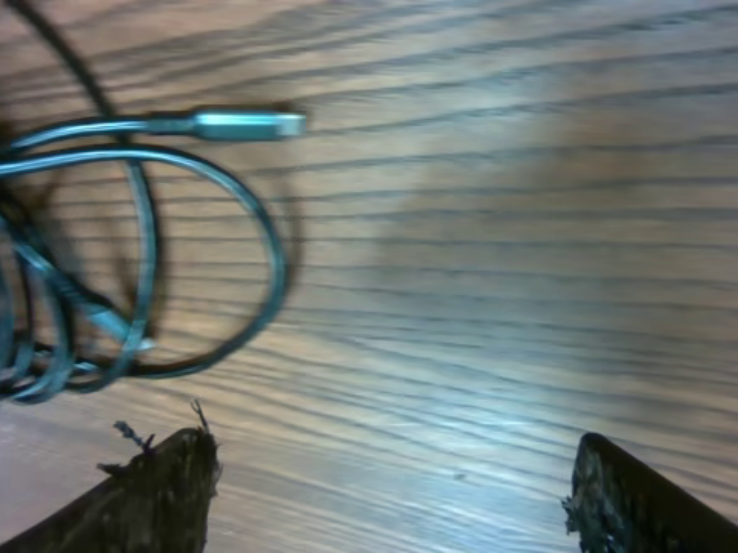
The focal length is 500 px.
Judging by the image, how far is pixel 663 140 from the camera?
0.12 meters

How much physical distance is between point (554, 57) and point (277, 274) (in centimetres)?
10.7

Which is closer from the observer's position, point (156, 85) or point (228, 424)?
point (156, 85)

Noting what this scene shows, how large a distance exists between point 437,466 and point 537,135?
0.12 m

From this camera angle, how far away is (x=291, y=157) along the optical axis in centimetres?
15.5

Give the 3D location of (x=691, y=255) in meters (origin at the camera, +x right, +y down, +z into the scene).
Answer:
(0.085, -0.005, 0.126)

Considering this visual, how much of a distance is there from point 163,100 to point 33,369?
14.4 centimetres

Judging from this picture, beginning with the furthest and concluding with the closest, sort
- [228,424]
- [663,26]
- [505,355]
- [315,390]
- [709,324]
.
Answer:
[228,424] > [315,390] > [505,355] > [709,324] > [663,26]

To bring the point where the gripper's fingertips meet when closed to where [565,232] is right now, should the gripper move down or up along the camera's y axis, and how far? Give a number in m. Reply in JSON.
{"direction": "up", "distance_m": 0.047}

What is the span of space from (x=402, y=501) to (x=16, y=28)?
0.21m

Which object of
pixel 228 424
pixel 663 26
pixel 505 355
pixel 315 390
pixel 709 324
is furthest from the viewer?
pixel 228 424

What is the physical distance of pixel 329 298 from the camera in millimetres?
169

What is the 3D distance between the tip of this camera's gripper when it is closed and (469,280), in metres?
0.07

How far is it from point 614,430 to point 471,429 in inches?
1.80

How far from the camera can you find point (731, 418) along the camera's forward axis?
13.8 cm

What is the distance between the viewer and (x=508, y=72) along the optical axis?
12.5cm

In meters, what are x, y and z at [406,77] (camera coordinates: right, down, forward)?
(0.010, -0.054, 0.134)

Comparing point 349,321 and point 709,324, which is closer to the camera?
point 709,324

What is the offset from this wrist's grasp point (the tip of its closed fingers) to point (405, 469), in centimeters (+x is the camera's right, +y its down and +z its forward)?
(0.8, 3.8, 9.2)

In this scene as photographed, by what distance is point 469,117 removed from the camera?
132 millimetres

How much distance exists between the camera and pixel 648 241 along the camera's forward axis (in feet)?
0.42

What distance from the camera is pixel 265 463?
21.1cm

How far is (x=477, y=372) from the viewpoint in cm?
16.1

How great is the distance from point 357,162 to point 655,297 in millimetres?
93

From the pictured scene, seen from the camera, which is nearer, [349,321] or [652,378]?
[652,378]

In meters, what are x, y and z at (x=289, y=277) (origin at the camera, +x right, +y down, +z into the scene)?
(-0.026, 0.000, 0.171)

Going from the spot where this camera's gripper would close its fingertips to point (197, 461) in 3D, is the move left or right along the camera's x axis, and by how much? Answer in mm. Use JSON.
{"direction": "left", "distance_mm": 35}
